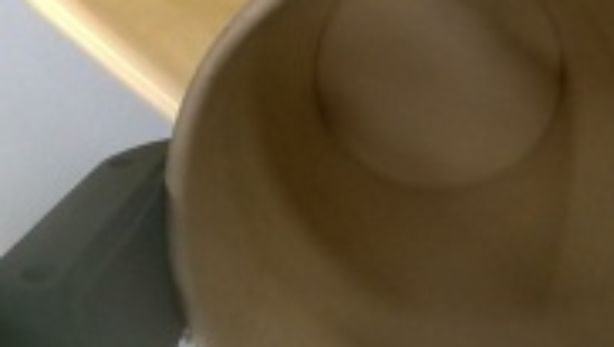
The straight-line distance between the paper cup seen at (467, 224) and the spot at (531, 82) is 3.5 centimetres.
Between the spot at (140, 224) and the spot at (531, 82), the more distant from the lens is the spot at (531, 82).
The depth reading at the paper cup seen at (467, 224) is 16.4 centimetres.
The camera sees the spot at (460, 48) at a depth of 16.0 centimetres.
